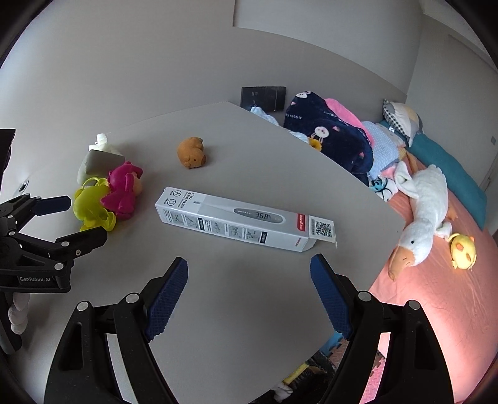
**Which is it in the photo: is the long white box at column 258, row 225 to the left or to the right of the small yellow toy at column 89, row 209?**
right

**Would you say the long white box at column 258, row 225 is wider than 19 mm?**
yes

